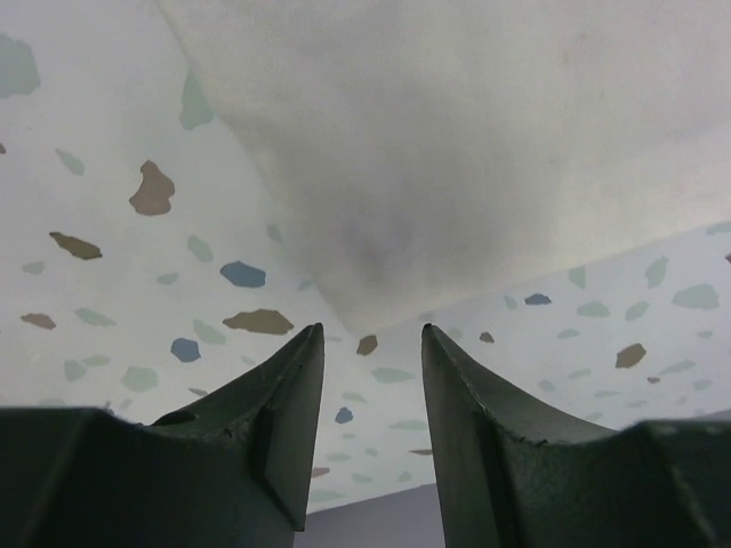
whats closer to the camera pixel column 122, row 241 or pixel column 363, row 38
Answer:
Pretty sure it's pixel column 363, row 38.
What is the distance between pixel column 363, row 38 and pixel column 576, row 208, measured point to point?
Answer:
I'd say 88 millimeters.
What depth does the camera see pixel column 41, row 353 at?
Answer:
Its depth is about 180 millimeters.
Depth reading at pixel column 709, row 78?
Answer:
Its depth is about 123 millimeters.
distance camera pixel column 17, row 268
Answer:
It's roughly 150 millimeters from the lens.
